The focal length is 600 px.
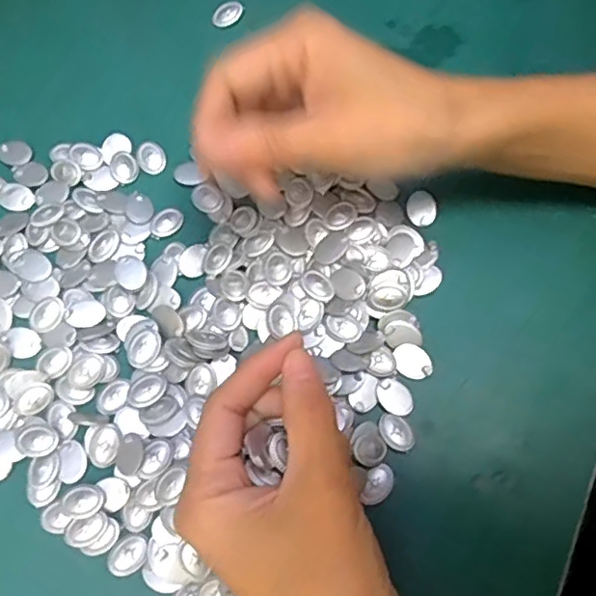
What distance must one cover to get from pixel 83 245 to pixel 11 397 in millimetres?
82

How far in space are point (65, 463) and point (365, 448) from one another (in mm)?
139

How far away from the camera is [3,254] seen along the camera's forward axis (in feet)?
1.02

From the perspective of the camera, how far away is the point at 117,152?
33.1 centimetres

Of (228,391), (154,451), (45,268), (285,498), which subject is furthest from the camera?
(45,268)

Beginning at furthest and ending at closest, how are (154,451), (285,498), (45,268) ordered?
(45,268) → (154,451) → (285,498)

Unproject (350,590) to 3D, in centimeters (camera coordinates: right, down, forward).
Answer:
(1.6, 9.1, 18.7)

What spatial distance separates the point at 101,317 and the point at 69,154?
94 millimetres

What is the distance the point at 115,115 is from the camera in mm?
345

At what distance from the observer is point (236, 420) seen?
0.727ft

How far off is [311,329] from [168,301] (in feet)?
0.24

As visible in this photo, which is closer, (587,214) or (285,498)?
(285,498)

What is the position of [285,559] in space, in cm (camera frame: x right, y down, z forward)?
(-0.4, 8.3, 19.0)

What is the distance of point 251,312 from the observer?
30.1 cm

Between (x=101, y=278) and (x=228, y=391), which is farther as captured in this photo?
(x=101, y=278)

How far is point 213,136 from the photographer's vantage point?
0.752 feet

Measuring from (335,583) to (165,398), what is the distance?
0.423 ft

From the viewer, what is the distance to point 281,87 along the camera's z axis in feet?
0.76

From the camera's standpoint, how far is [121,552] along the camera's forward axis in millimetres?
267

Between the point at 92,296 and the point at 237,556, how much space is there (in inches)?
6.30

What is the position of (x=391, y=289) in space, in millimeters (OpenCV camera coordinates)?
(46, -4, 295)

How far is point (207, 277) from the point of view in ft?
1.00

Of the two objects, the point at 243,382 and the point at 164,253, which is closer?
the point at 243,382
